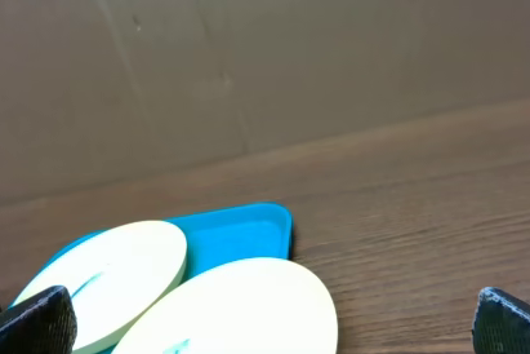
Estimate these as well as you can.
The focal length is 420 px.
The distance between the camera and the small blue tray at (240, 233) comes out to forty-six centimetres.
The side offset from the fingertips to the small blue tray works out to four centimetres to the left.
